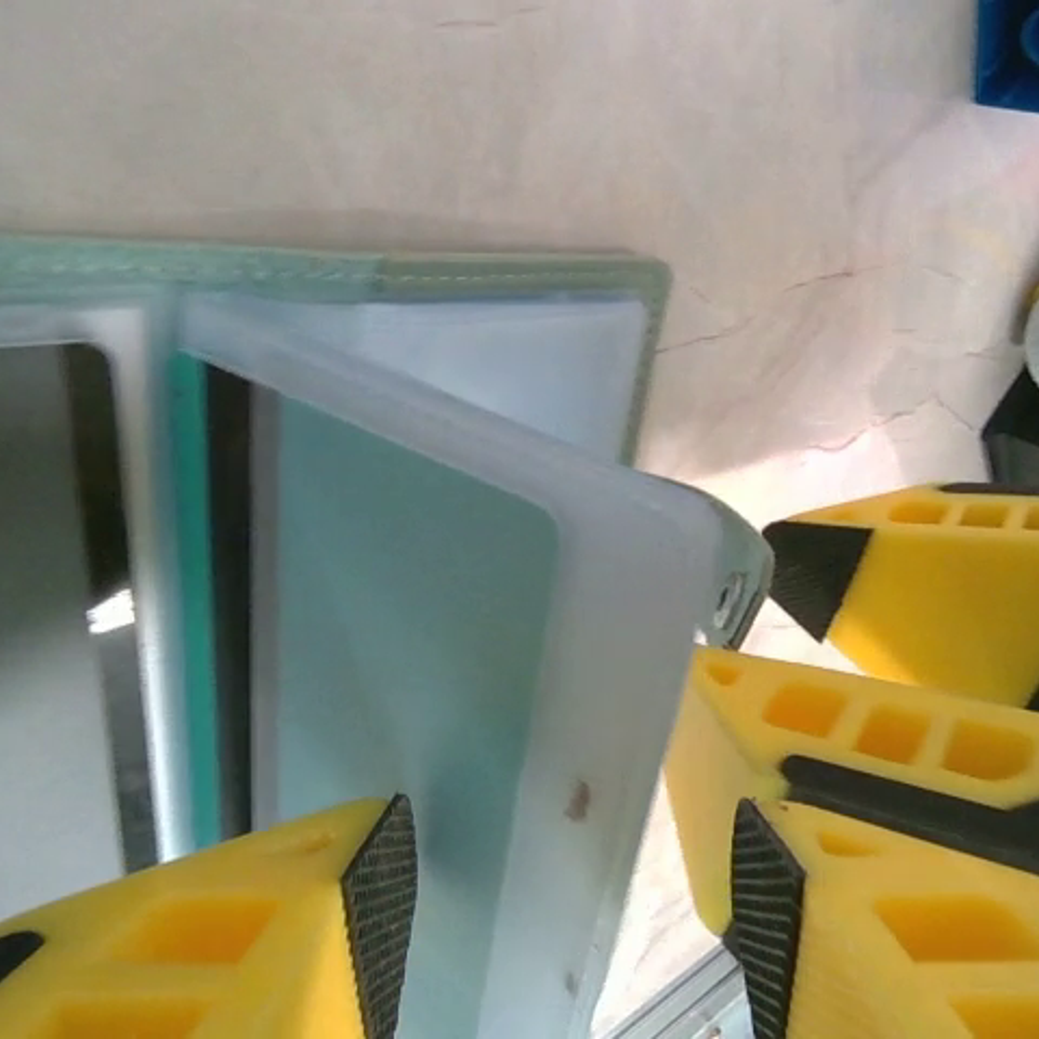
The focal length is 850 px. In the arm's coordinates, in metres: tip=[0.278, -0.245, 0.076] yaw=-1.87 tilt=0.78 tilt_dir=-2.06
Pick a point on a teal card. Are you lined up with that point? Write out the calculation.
Teal card: pixel (408, 650)
Where the gripper would land if lowered vertically: (575, 843)
Offset right in the image ≈ -0.005 m
Offset up in the image ≈ 0.018 m
Image right, in the arm's axes = (cos(yaw), sin(yaw)) = (cos(-1.87), sin(-1.87)) = (-0.295, -0.956)
Image up, in the arm's axes = (-sin(yaw), cos(yaw)) = (0.956, -0.295)
Move = offset right × image right + offset up × image up = -0.005 × (-0.295, -0.956) + 0.018 × (0.956, -0.295) = (0.019, -0.001) m
Target = tip + move = (0.278, -0.245) + (0.019, -0.001) = (0.297, -0.246) m
Distance to move = √(0.019² + (-0.001)²) = 0.019 m
Lined up (within 0.02 m)? 0.019 < 0.02, so yes
